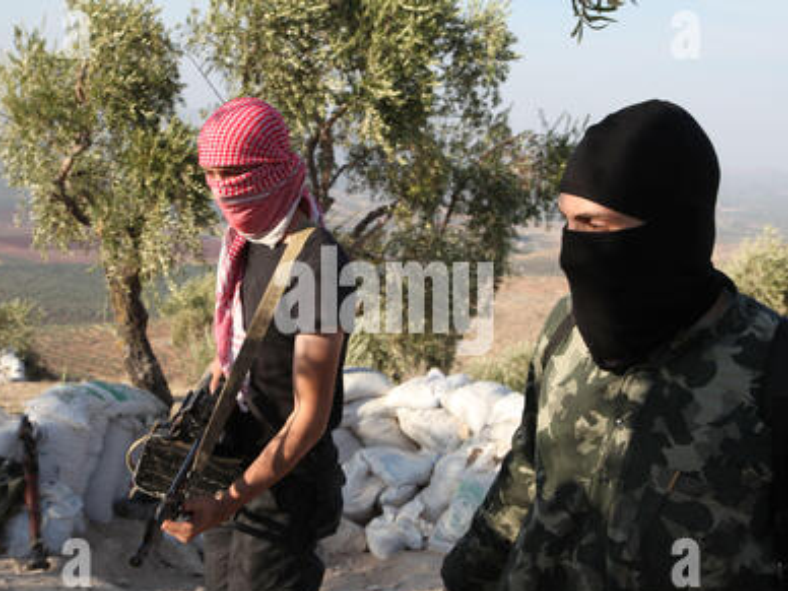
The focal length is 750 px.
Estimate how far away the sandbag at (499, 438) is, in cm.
496.9
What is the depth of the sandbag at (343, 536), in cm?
480.1
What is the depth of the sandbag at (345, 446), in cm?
545.7
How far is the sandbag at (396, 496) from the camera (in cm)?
495.7
